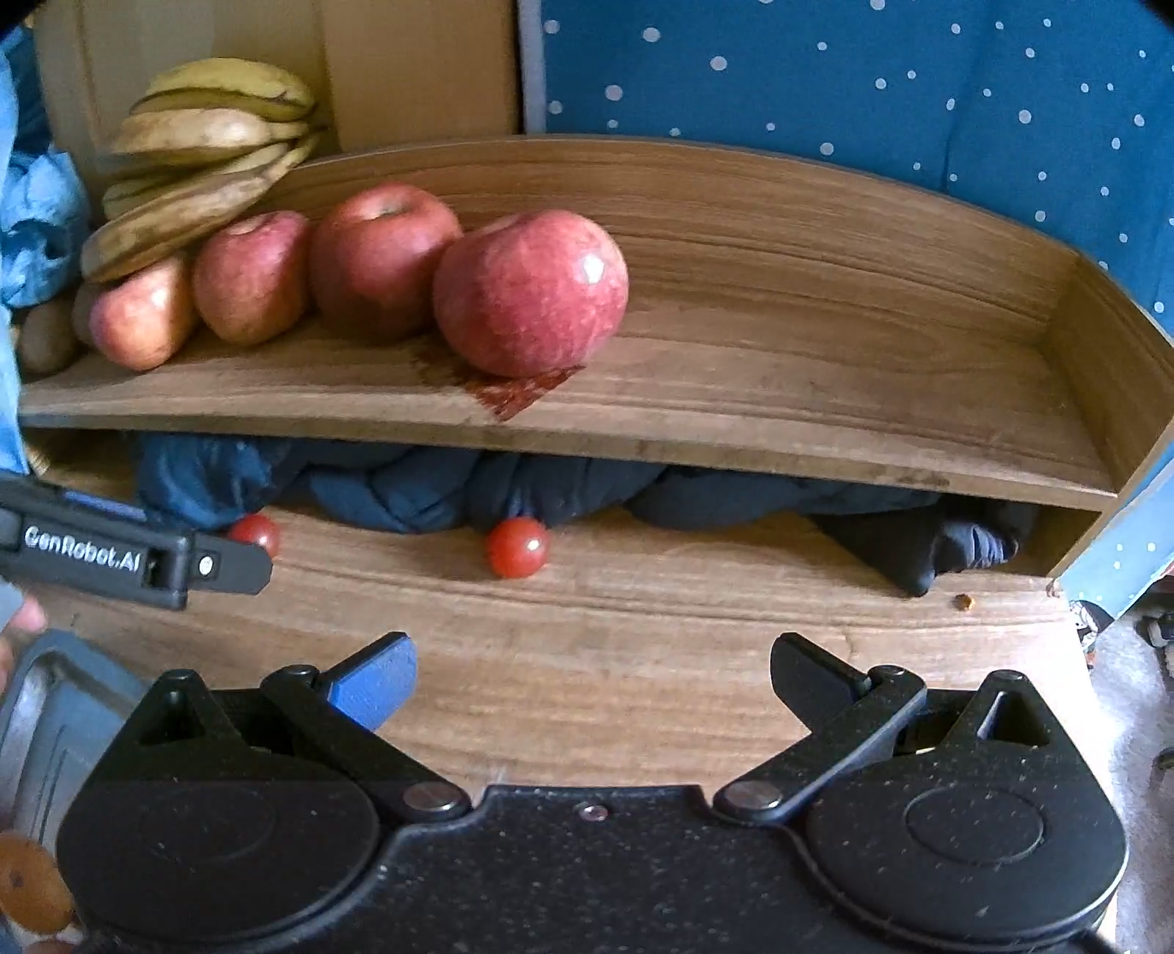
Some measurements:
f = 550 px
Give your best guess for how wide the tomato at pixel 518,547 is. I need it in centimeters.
Best guess: 2.5 centimeters.
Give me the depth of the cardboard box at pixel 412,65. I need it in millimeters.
It's about 176 millimeters away.
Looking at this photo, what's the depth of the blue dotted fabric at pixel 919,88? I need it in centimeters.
15.3 centimeters, roughly.
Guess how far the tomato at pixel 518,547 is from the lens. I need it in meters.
The tomato at pixel 518,547 sits about 0.211 meters away.
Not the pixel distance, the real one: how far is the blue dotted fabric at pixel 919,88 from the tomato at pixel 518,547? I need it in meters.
~0.266 meters
